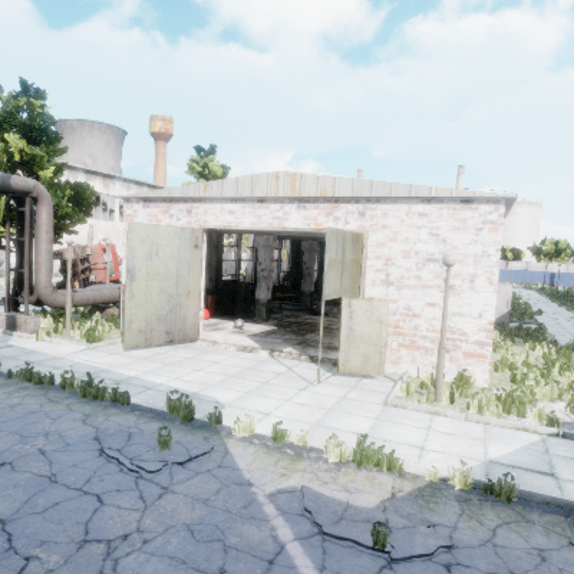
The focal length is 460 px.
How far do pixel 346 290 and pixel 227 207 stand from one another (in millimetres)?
5170

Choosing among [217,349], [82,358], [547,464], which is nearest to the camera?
[547,464]

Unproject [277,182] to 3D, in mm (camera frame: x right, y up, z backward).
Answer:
(-325, 3215, -14168)

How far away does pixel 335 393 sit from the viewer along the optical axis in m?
11.1

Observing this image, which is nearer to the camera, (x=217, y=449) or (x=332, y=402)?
(x=217, y=449)

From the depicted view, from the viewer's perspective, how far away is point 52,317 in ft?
59.7

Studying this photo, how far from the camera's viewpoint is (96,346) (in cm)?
1414

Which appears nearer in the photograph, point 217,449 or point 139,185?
point 217,449

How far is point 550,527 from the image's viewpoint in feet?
20.0

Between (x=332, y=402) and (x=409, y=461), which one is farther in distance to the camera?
(x=332, y=402)

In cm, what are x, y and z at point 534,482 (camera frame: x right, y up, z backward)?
(377, -300, -729)

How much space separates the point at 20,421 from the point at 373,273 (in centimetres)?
952

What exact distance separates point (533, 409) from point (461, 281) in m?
3.79

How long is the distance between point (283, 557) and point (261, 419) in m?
4.07

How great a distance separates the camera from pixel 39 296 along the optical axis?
16.0 meters

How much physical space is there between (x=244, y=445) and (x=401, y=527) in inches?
116

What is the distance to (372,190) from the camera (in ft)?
43.0

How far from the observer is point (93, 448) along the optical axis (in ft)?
23.8

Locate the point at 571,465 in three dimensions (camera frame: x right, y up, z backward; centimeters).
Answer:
(475, -300, -803)

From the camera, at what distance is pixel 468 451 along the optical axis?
8292 mm

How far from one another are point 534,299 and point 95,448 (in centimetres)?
4708

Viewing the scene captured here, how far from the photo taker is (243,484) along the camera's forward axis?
6.52 meters

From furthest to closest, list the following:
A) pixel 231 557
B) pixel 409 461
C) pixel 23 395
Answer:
1. pixel 23 395
2. pixel 409 461
3. pixel 231 557
